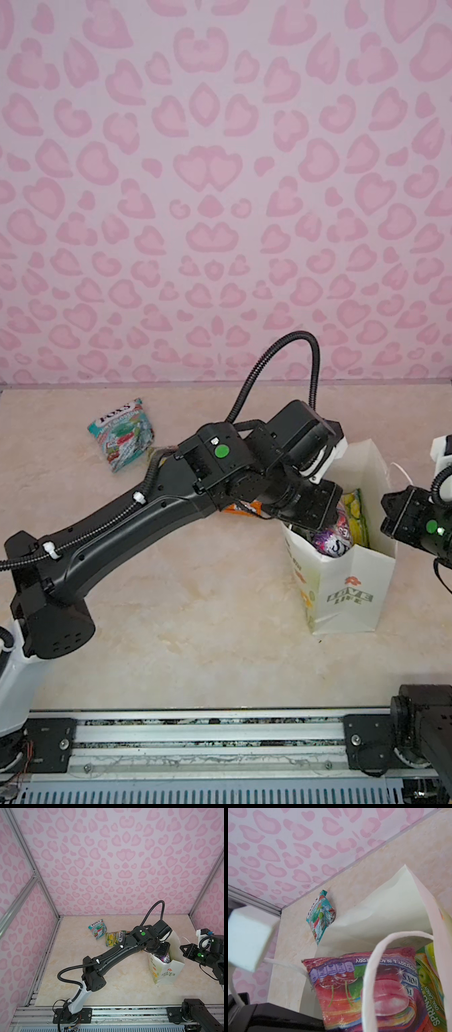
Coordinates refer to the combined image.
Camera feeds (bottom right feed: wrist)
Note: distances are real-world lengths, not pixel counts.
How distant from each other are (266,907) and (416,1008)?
96.0cm

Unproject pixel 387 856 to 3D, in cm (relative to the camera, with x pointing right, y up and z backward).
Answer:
(15.3, 18.6, -57.9)

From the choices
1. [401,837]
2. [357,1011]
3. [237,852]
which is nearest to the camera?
[357,1011]

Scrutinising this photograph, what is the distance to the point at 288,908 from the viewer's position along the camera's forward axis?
0.980 meters

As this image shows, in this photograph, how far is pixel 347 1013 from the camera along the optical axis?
0.499 ft

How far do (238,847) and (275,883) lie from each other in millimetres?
177

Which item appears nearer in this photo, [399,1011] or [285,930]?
[399,1011]

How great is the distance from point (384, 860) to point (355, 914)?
434 mm

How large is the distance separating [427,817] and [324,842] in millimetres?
346

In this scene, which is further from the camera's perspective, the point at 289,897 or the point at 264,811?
the point at 289,897

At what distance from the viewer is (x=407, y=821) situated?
0.571 m

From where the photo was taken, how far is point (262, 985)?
92.1 centimetres

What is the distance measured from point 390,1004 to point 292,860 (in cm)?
70.8

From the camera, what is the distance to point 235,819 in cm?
67.8

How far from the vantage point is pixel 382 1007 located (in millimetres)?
163

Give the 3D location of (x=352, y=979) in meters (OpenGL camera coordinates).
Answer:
(0.012, -0.051, -0.166)

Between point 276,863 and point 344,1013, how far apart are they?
74.1 centimetres

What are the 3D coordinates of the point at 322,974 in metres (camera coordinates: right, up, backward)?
(-0.014, -0.046, -0.171)

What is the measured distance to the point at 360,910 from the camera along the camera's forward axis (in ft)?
0.672

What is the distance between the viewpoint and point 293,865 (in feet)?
2.641

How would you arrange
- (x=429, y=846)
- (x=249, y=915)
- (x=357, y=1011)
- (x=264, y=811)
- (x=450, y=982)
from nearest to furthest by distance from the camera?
(x=450, y=982) < (x=249, y=915) < (x=357, y=1011) < (x=429, y=846) < (x=264, y=811)

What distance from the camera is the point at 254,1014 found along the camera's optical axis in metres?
0.149

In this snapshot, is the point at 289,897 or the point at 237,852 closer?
the point at 237,852
